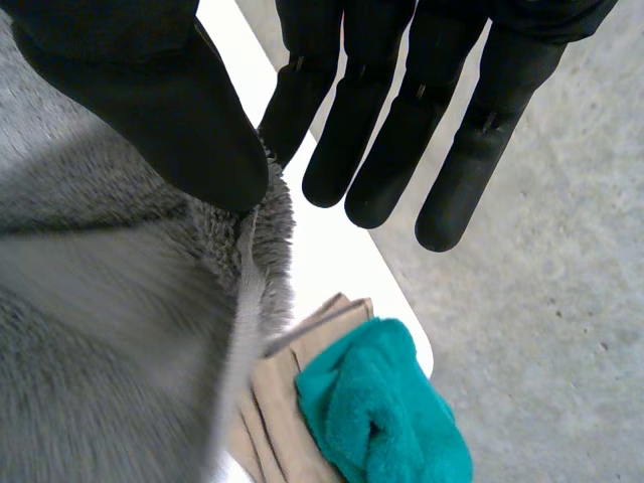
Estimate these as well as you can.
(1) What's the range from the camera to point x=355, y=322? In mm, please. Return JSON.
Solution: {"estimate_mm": 431}
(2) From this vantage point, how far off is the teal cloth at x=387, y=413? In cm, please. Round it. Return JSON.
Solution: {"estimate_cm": 27}
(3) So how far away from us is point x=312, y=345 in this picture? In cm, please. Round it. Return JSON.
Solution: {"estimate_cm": 38}
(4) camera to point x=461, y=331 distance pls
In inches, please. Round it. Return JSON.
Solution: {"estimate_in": 27}
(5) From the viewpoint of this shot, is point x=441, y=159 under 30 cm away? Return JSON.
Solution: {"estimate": false}
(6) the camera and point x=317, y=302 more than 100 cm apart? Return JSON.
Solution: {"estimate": false}
